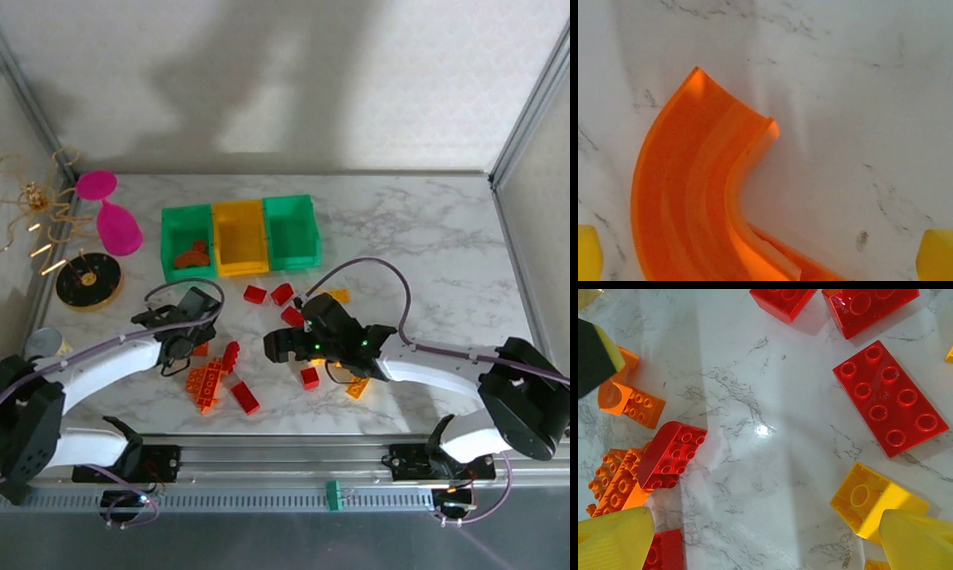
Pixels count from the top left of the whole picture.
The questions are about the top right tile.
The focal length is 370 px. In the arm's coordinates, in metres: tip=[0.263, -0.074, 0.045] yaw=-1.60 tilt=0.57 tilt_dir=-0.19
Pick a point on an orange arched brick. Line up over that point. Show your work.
Orange arched brick: pixel (681, 236)
Where the gripper would land: (755, 235)
Error right in the image ≈ -0.021 m
Error up in the image ≈ -0.001 m
Image right, in the arm's axes = (cos(yaw), sin(yaw)) = (cos(-1.60), sin(-1.60)) = (-0.029, -1.000)
Image up, in the arm's axes = (-sin(yaw), cos(yaw)) = (1.000, -0.029)
Move = error right × image right + error up × image up = -0.021 × (-0.029, -1.000) + (-0.001) × (1.000, -0.029) = (0.000, 0.021) m
New position = tip + move = (0.263, -0.074) + (0.000, 0.021) = (0.263, -0.053) m
Distance to move = √(0.000² + 0.021²) = 0.021 m
Lined up before moving (within 0.02 m)? 0.021 ≥ 0.02, so no
